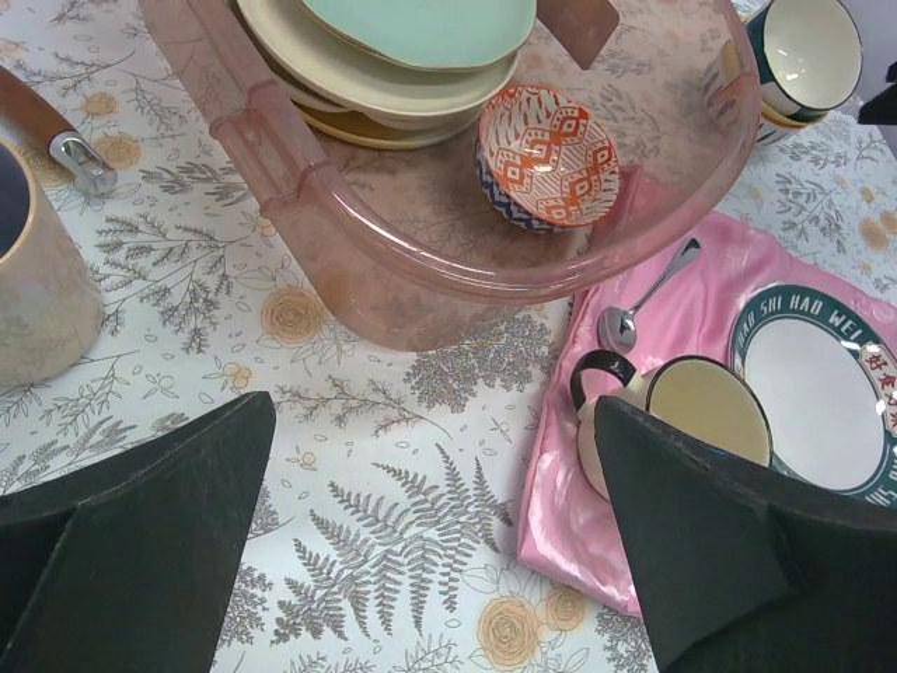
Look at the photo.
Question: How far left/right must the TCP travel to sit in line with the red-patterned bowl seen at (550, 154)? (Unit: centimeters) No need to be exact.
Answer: 9 cm right

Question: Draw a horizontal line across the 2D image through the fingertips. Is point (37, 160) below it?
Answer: no

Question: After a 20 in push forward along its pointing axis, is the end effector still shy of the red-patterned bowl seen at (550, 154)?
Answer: no

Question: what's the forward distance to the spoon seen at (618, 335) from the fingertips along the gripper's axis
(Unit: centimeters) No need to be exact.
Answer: about 18 cm

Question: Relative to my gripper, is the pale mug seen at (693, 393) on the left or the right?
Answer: right

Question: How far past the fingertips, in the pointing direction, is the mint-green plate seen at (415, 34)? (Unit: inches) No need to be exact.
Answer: about 12 in

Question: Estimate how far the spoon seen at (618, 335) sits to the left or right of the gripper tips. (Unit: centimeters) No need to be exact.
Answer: 13 cm right

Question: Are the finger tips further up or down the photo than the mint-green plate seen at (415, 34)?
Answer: down

